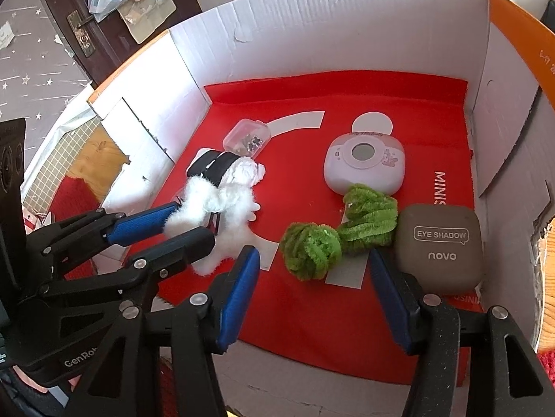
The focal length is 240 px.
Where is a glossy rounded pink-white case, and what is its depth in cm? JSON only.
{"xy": [365, 166], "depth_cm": 13.7}
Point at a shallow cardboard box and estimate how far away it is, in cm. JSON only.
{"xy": [347, 28], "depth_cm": 15.1}
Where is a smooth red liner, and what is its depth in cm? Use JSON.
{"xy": [315, 317], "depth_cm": 11.7}
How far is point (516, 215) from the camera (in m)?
0.087
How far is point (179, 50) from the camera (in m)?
0.192
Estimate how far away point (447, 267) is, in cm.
9.8
